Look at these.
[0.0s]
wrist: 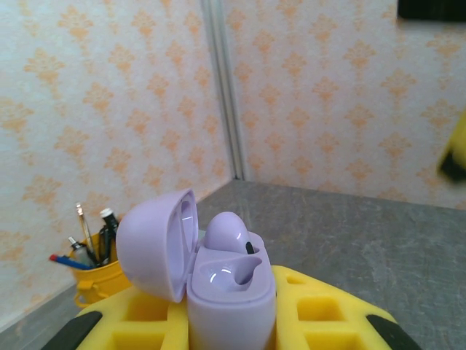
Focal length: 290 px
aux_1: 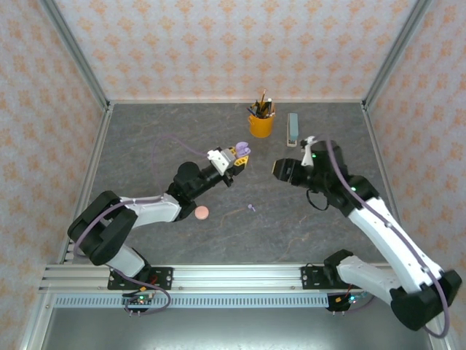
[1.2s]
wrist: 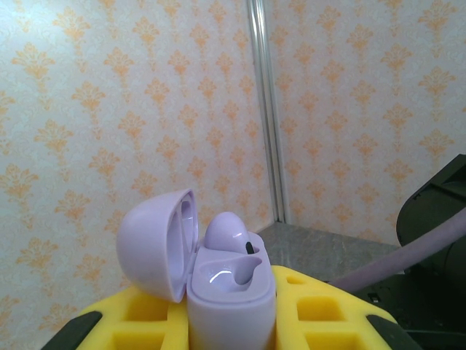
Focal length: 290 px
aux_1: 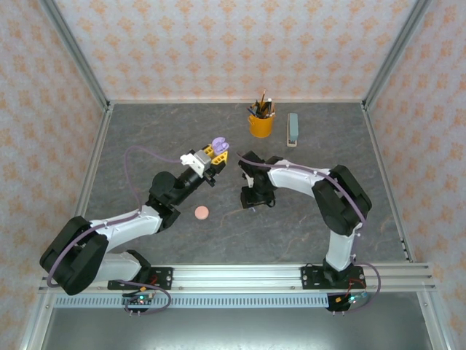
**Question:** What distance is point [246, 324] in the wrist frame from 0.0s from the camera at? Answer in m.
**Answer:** 0.055

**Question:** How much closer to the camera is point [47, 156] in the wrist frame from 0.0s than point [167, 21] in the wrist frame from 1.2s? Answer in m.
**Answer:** 0.151

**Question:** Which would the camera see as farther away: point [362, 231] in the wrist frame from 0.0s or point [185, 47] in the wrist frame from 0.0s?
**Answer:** point [185, 47] in the wrist frame from 0.0s

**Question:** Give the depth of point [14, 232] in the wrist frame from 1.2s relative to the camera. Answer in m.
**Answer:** 0.453

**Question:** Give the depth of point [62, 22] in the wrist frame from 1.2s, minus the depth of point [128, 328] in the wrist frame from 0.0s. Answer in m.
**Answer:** 0.428

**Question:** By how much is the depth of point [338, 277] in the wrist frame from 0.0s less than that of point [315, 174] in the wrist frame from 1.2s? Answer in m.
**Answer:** 0.402

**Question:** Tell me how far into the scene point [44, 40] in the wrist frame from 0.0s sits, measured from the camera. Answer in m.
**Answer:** 0.451

